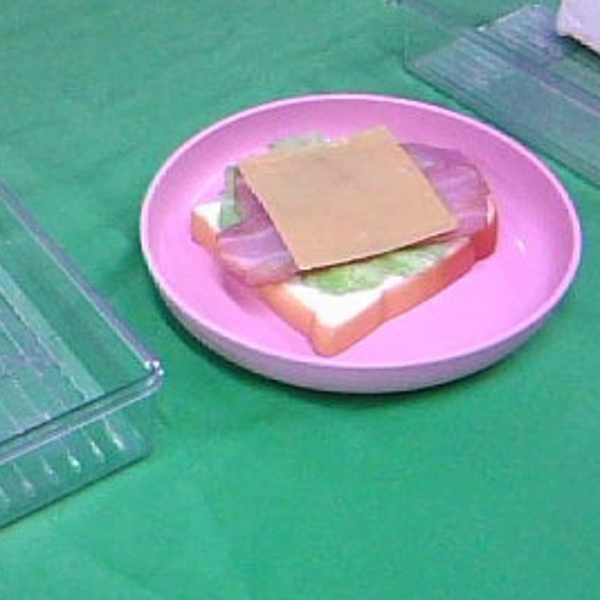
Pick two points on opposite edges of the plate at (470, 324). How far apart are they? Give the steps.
Actual span ≈ 20.8 cm
Edges: (142, 243), (580, 243)
Span in pixels = 580 - 142 = 438 px
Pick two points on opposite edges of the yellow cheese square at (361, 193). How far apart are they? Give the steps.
Actual span ≈ 8.0 cm
Edges: (271, 216), (424, 177)
Span in pixels = √((424 - 271)² + (216 - 177)²) = 158 px
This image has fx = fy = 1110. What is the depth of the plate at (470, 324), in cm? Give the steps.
Distance from the camera = focal length × actual span / span in pixels = 1110 × 20.8 / 438 = 52.7 cm
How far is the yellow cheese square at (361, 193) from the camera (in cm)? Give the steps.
Distance from the camera = focal length × actual span / span in pixels = 1110 × 8.0 / 158 = 56.2 cm
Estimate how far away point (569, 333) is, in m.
0.526
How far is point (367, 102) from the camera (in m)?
0.600
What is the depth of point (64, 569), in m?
0.436
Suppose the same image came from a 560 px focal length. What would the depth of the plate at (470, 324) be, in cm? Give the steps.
Distance from the camera = focal length × actual span / span in pixels = 560 × 20.8 / 438 = 26.6 cm
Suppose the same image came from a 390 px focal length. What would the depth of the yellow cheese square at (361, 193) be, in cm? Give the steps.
Distance from the camera = focal length × actual span / span in pixels = 390 × 8.0 / 158 = 19.7 cm
